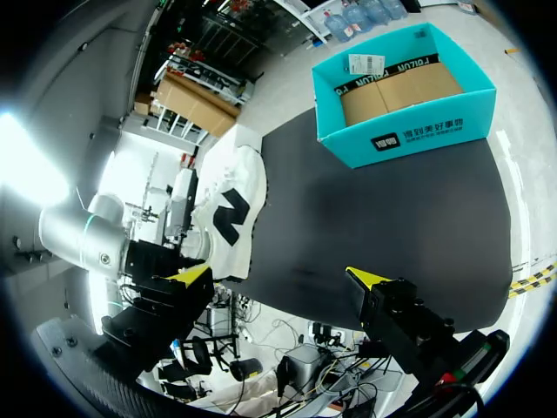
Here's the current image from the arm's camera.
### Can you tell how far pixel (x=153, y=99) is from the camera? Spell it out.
eleven feet

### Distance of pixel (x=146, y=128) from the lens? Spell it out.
thirteen feet

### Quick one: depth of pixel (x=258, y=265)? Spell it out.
two feet

